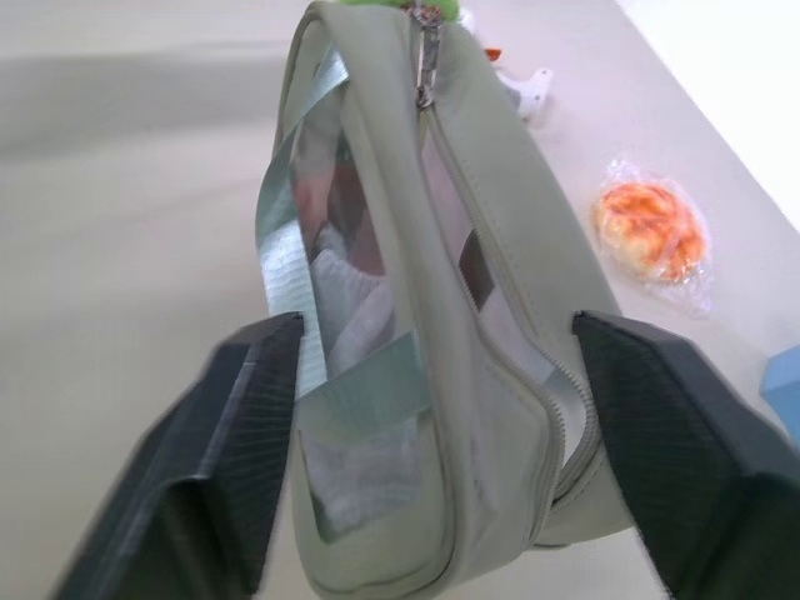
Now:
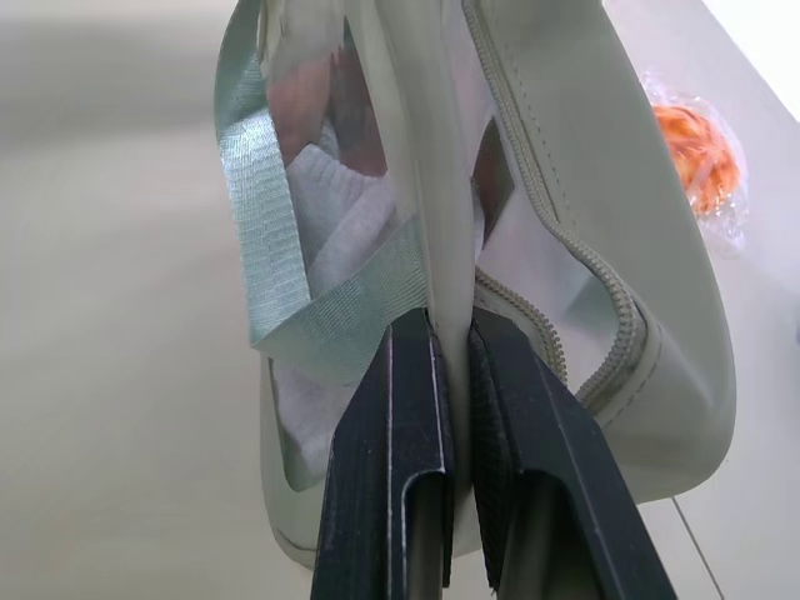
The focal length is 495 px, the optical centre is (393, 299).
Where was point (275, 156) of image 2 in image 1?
[301, 260]
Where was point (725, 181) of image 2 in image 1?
[691, 253]
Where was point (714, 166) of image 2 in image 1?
[680, 240]
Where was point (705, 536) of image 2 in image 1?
hidden
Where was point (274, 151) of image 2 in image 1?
[301, 256]
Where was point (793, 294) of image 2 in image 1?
[757, 352]
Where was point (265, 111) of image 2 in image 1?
[294, 229]
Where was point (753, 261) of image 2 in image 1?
[720, 323]
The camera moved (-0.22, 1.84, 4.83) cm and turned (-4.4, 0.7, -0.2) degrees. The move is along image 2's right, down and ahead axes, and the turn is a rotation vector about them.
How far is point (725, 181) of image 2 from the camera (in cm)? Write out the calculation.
Same point in image 1: (691, 253)
Lens distortion: small
Without the rotation = (691, 253) rotated by (4.4, -0.7, 0.2) degrees = (686, 216)
Disparity in x = 686 - 725 = -39 px
Pixels from centre = 686 - 393 = 293 px
Depth = (focal length * move right - pixels from centre * move ahead) / disparity = (495 * (-0.22) - 293 * 4.83) / (-39) = (-108.9 - 1415.19) / (-39) = -1524.09 / (-39) = 39.1 cm
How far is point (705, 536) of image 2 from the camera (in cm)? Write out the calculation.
Same point in image 1: hidden, so can't triangulate
Estimated depth: about 26.2 cm
